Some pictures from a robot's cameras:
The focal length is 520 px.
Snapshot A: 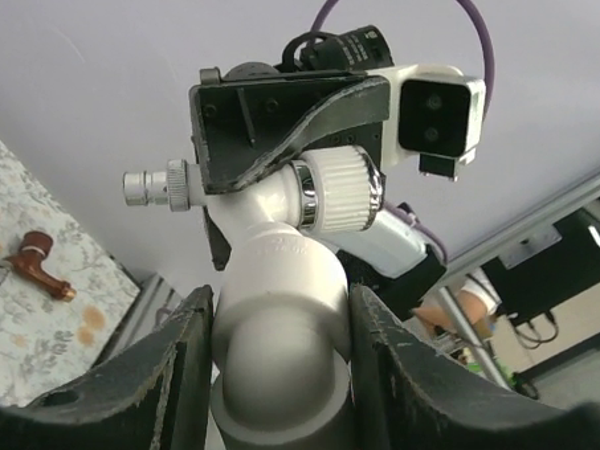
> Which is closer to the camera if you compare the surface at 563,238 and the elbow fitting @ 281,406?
Looks like the elbow fitting @ 281,406.
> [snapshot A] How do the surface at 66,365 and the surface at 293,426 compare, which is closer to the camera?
the surface at 293,426
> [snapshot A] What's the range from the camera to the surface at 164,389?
Around 8.2 centimetres.
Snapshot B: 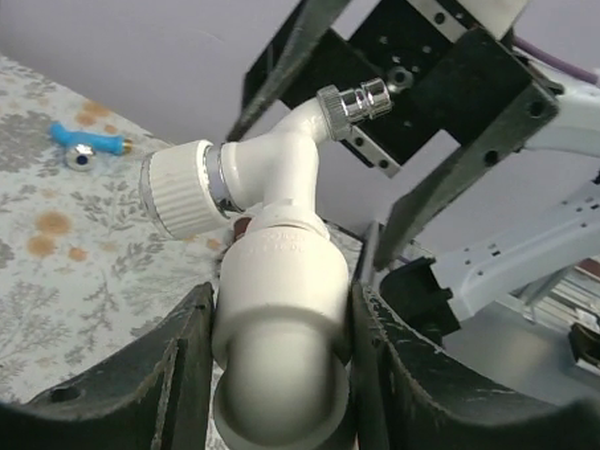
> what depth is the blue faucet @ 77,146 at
It's roughly 67.4 centimetres from the lens.
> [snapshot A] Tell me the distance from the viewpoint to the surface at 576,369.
I'd say 458.8 centimetres.
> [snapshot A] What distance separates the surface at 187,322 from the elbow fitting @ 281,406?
That's roughly 2.8 centimetres.
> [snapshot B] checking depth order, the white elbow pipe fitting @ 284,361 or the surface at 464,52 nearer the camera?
The white elbow pipe fitting @ 284,361 is in front.
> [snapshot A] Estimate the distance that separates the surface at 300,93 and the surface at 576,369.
Just about 515.9 centimetres.
